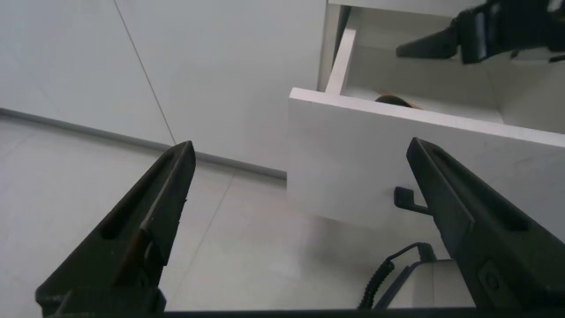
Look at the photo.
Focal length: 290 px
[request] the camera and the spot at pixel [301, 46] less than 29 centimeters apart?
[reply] no
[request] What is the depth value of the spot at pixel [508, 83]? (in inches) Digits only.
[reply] 19.7
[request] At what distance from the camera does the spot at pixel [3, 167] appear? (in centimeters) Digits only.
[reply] 90.2
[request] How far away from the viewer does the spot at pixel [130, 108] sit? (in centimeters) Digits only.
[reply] 73.8
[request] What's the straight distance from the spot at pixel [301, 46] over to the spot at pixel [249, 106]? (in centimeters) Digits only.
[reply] 18.7
